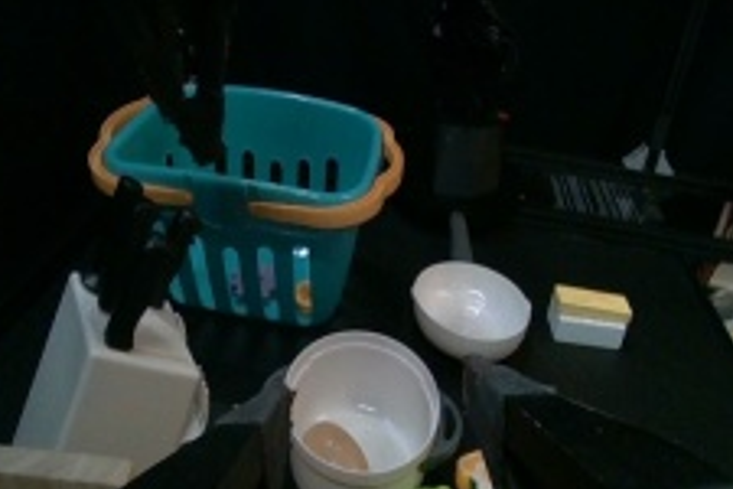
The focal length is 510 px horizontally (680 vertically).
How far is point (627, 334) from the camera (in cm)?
57.9
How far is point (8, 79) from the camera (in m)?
0.510
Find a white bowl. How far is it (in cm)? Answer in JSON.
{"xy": [460, 308], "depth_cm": 57.3}
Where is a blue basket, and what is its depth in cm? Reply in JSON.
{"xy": [278, 242], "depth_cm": 46.9}
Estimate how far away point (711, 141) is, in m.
0.907
